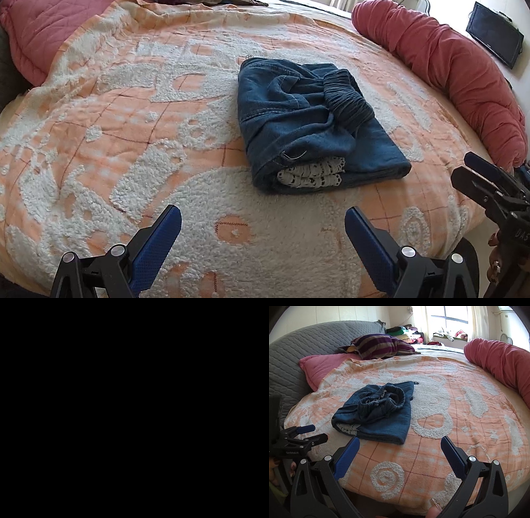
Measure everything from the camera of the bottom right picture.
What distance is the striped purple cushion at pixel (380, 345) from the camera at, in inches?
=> 26.7in
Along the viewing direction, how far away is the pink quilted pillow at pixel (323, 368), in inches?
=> 19.0in
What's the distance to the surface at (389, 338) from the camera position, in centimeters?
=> 73.4cm
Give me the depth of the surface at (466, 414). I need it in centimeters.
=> 23.5cm
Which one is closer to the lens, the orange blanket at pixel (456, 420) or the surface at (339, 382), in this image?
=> the orange blanket at pixel (456, 420)
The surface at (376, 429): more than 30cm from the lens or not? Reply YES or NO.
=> NO
